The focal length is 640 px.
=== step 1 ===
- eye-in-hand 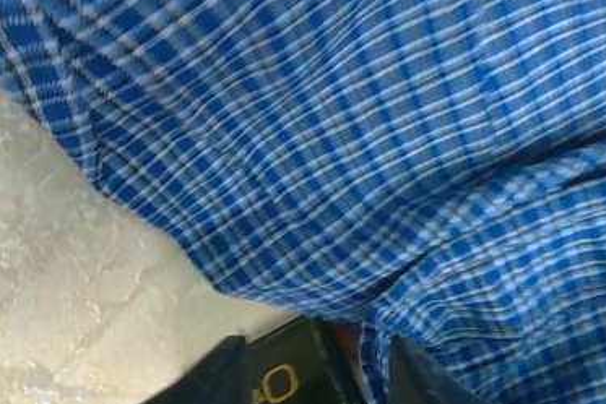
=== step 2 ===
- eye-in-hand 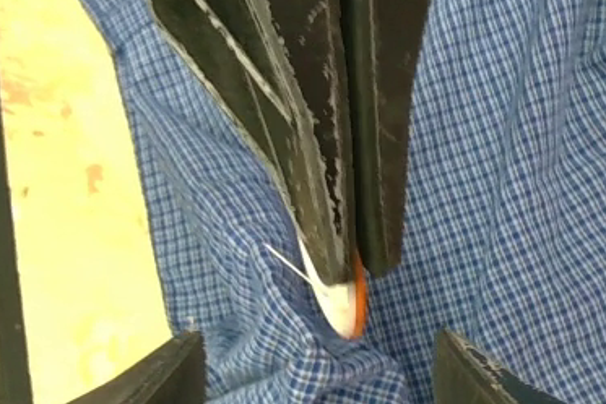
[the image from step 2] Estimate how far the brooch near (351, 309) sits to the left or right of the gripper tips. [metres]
0.008 m to the right
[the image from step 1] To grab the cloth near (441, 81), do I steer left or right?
right
